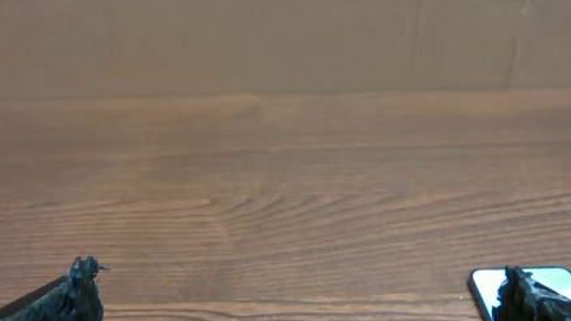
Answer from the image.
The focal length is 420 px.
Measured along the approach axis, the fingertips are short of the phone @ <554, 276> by 16.0 cm.
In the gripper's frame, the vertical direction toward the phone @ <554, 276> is down.
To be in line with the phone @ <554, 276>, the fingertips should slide 18.2 cm right.
